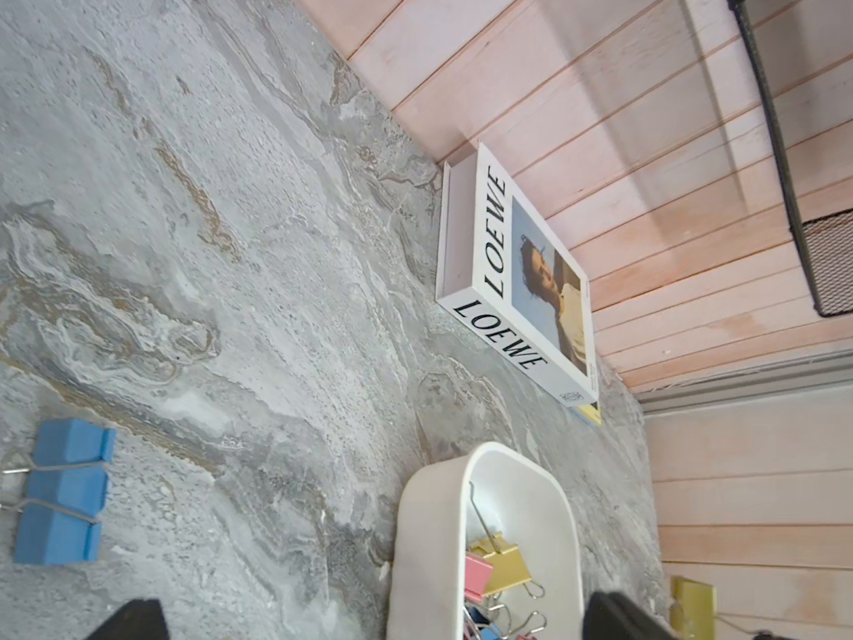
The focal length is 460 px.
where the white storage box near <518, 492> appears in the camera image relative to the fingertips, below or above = above
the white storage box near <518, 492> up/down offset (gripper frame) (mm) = down: 168
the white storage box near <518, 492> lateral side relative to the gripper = right
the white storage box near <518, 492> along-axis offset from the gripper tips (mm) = 215
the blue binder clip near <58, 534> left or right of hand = left
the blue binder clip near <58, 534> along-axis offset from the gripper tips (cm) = 6.1
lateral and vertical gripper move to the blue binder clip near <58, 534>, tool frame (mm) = left: 118 and down: 45
